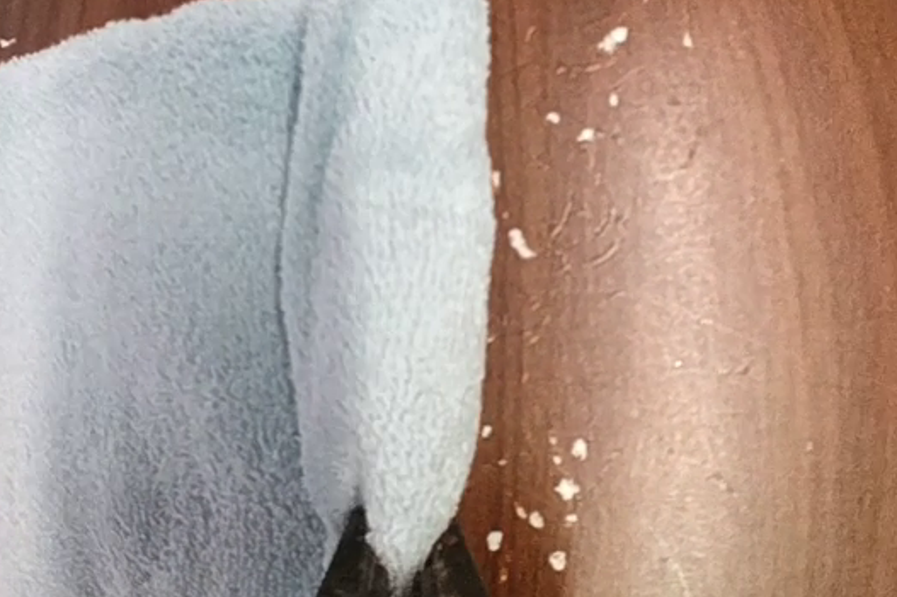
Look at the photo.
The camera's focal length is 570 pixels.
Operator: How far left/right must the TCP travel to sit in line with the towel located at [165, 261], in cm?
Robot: 4.5 centimeters to the left
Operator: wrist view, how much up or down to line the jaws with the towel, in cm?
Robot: 4.1 centimeters up
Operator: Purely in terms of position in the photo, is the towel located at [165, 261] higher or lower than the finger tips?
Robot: Higher
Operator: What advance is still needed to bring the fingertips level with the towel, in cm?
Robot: Approx. 2.9 centimeters
